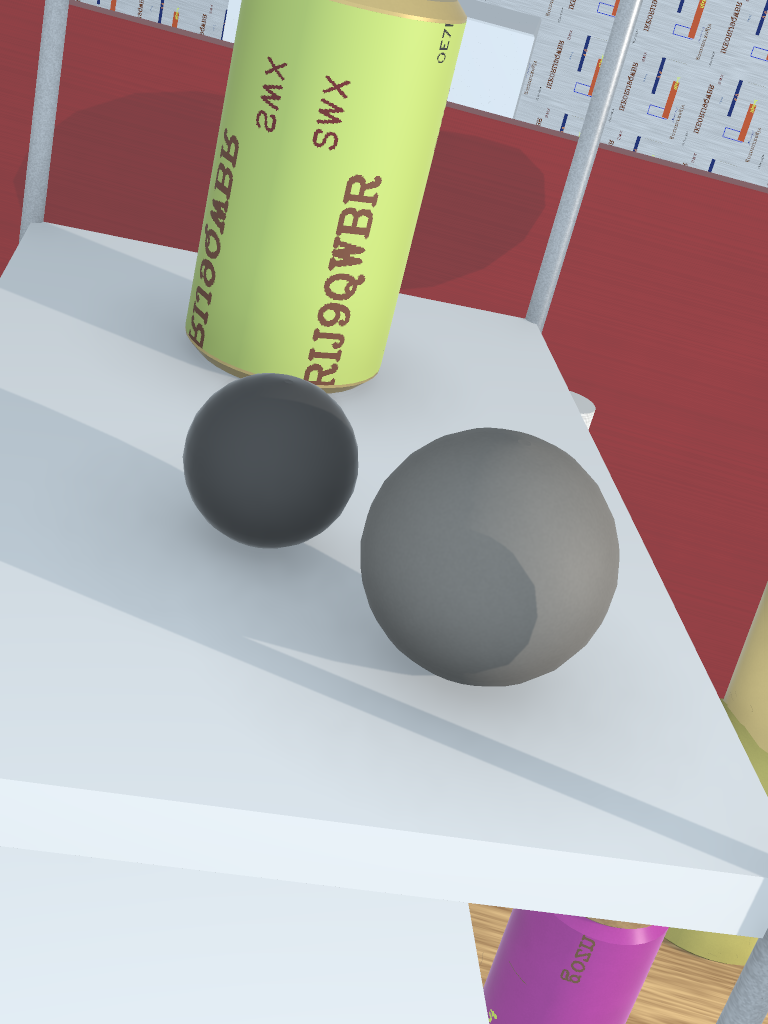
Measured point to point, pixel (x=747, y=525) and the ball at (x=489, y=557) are 72.0cm apart.
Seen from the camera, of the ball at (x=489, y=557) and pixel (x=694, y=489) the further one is pixel (x=694, y=489).
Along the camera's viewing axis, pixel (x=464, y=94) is 285.5cm out.
